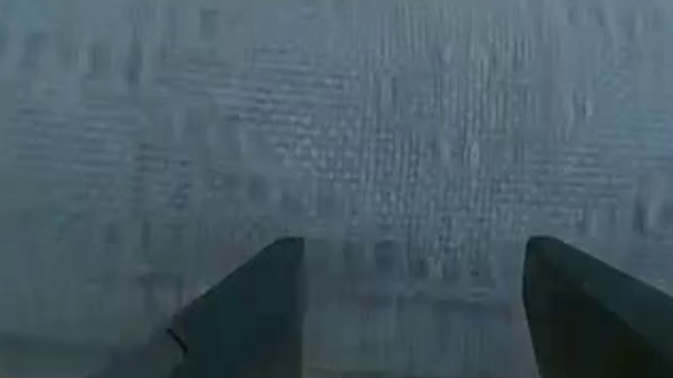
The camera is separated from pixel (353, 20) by 0.132 meters.
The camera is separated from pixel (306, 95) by 0.125 meters.
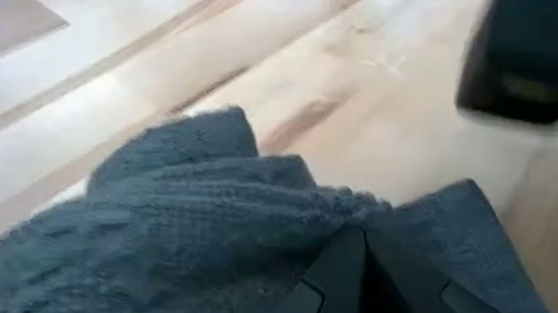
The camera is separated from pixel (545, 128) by 0.155 meters.
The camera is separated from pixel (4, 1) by 0.231 meters.
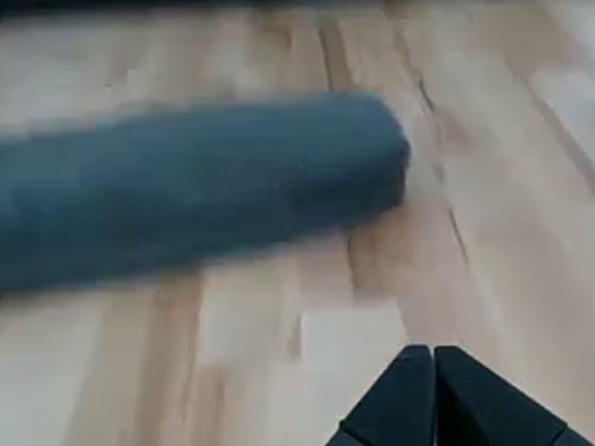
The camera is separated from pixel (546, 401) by 0.222 meters.
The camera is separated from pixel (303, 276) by 0.299 meters.
